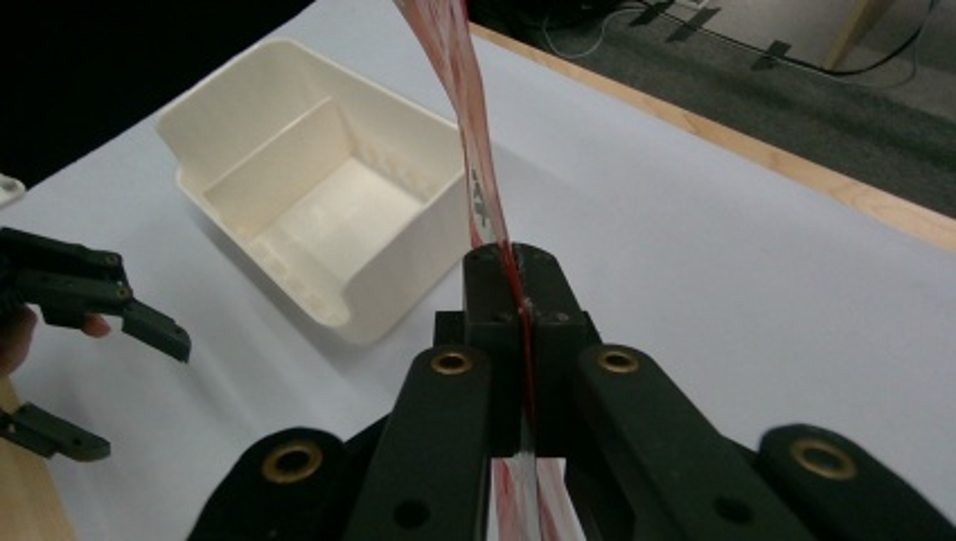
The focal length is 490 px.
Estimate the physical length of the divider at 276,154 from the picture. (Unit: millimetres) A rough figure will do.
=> 122 millimeters
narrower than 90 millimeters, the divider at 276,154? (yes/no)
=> yes
